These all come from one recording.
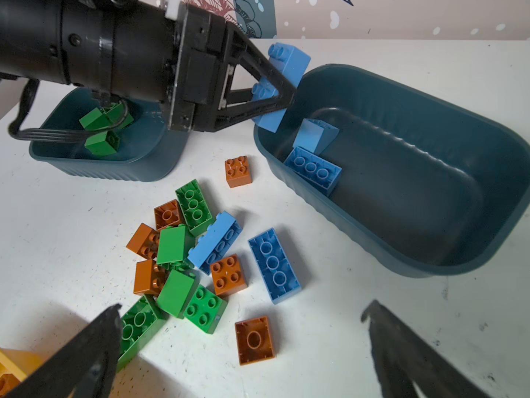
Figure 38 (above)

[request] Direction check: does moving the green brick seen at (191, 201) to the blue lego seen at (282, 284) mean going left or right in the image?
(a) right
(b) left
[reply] (a)
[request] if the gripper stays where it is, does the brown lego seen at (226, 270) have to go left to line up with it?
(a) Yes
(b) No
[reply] (b)
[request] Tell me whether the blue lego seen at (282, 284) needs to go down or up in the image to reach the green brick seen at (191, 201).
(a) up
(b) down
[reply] (a)
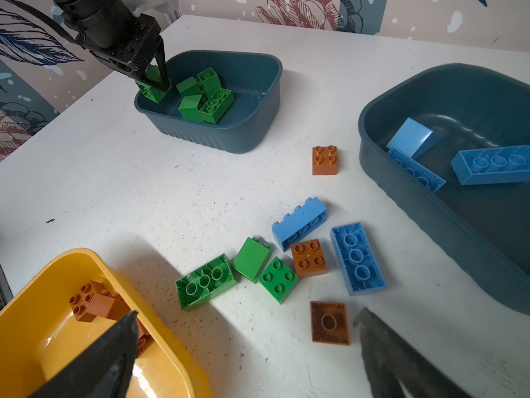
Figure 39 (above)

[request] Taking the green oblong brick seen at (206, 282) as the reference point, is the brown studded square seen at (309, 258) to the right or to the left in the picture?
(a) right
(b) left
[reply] (a)
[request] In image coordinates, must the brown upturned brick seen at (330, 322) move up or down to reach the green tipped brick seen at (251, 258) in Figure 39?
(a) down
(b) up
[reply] (b)
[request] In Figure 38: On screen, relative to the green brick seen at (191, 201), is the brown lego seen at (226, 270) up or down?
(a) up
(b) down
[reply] (b)
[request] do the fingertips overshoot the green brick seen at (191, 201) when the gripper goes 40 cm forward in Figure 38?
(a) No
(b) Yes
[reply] (b)
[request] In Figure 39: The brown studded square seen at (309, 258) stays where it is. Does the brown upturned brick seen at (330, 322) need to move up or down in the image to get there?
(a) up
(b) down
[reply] (a)
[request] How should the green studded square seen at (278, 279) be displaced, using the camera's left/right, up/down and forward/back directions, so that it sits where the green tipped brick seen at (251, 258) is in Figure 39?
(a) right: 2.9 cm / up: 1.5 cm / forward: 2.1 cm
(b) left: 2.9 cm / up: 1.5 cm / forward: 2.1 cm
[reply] (b)
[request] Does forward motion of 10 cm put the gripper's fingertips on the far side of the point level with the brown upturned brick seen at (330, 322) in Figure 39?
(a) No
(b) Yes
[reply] (b)
